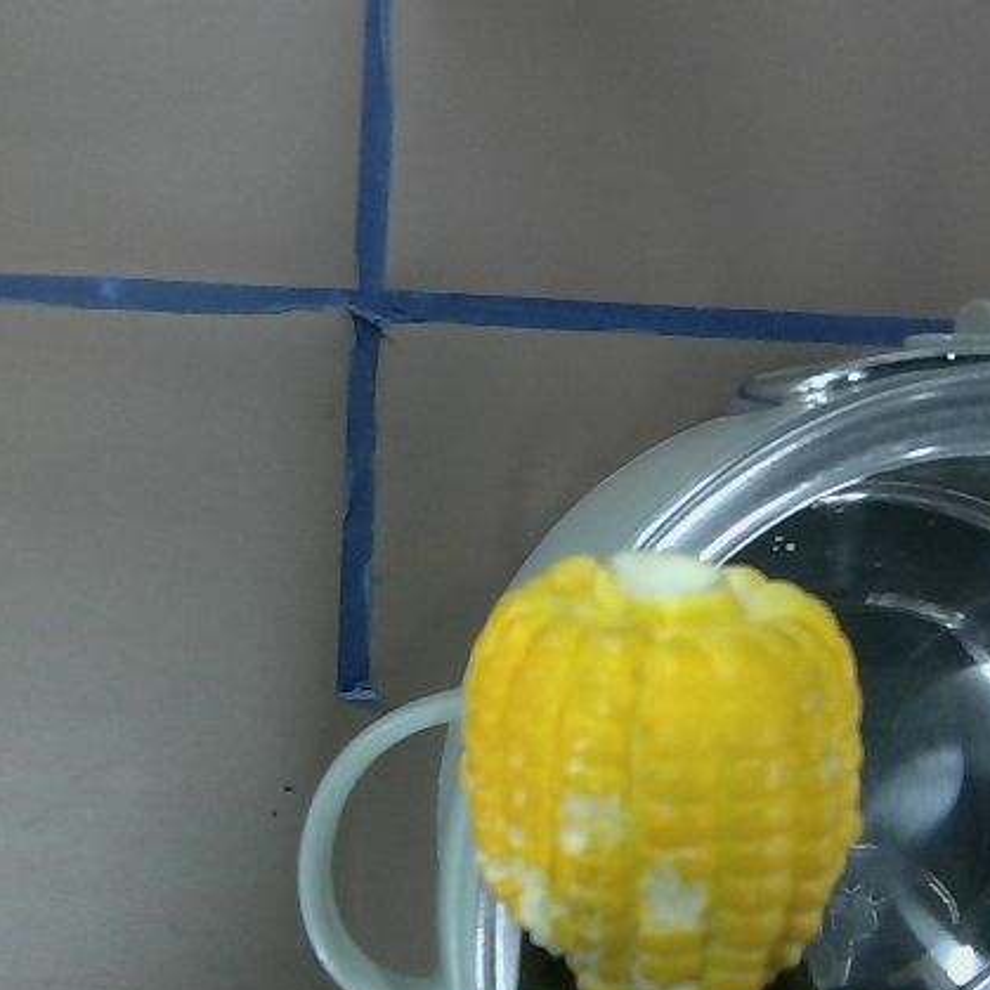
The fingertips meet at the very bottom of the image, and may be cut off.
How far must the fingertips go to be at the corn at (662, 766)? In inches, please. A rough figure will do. 2 in
